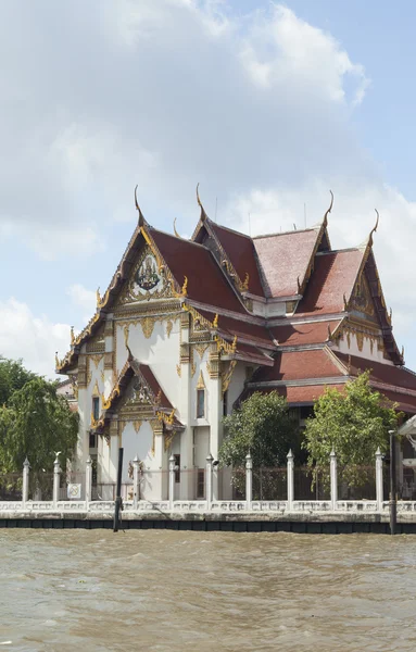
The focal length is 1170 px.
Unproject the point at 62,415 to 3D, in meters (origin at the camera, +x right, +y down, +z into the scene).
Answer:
(-5.78, 3.56, 46.41)

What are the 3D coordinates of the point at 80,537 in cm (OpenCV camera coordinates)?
(-378, 628, 3478)

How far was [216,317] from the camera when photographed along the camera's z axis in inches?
1730

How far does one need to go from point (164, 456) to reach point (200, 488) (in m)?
1.79

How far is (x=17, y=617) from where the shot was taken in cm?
1731

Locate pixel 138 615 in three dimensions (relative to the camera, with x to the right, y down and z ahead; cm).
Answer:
(-104, 432, 1747)

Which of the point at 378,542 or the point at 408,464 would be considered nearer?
the point at 378,542

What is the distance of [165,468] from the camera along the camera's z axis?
42.5 metres

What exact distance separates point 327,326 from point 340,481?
1173 cm

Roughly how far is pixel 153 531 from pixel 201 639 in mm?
20779

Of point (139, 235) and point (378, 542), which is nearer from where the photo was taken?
point (378, 542)

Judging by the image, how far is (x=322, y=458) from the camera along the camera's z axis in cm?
3800

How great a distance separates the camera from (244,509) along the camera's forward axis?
35.8 meters

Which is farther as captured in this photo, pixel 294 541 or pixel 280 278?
pixel 280 278

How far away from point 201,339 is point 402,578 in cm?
2323

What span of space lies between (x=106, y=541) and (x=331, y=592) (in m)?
13.9

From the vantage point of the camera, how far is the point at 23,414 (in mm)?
45156

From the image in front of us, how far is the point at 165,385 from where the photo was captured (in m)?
45.1

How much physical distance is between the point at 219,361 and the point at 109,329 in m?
5.93

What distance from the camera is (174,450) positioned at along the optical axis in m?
44.0

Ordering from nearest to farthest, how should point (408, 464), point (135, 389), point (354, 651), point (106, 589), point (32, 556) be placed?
point (354, 651)
point (106, 589)
point (32, 556)
point (408, 464)
point (135, 389)

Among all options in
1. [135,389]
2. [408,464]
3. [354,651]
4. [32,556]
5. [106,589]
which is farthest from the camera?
[135,389]

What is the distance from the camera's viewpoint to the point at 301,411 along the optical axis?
43.3m
